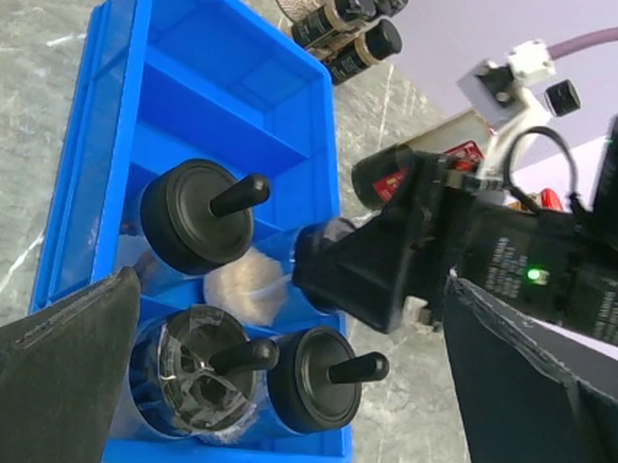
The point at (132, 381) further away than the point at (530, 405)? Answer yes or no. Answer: Yes
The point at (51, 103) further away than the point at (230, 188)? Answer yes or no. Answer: Yes
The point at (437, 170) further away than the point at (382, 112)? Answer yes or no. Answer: No
